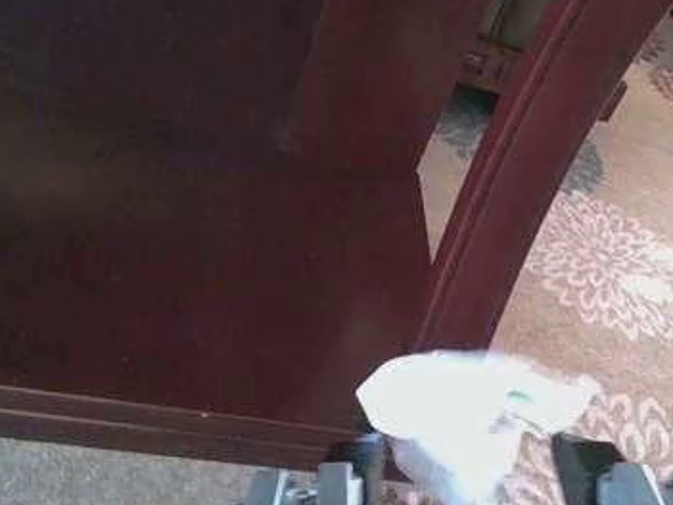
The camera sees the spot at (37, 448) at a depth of 620 mm.
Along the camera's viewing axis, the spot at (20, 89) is 771 mm out.
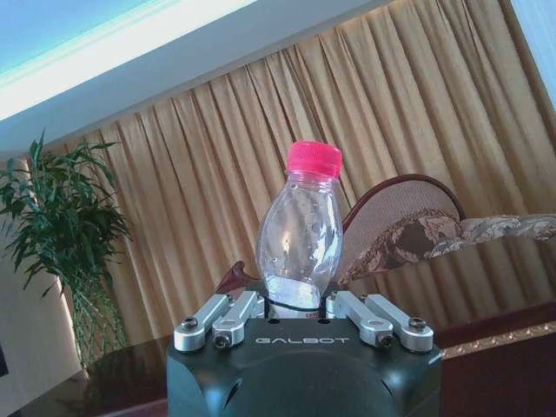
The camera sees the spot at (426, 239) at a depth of 1681 mm.
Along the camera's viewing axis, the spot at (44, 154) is 2942 mm out.
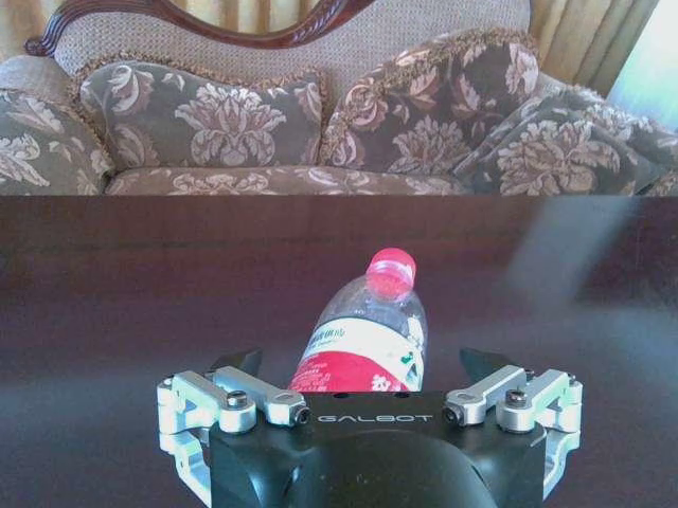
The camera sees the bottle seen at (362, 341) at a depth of 202 mm.
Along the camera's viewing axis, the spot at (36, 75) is 1103 mm out.
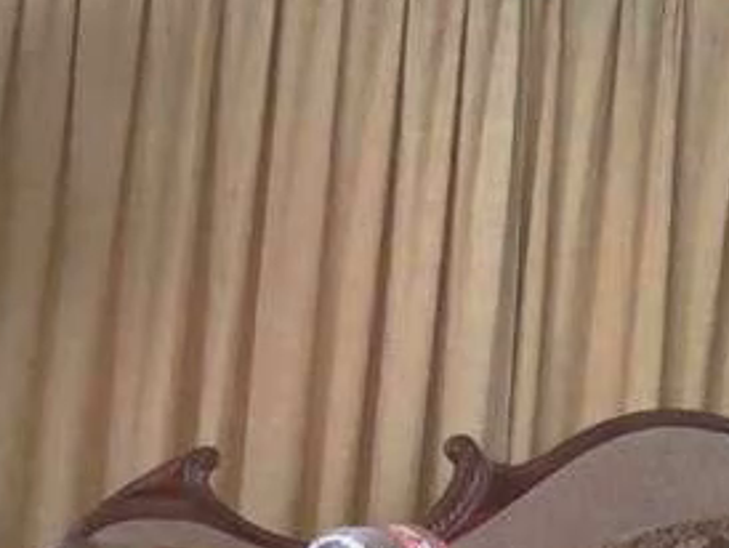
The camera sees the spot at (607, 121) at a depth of 3045 mm.
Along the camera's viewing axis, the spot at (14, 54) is 2800 mm out.
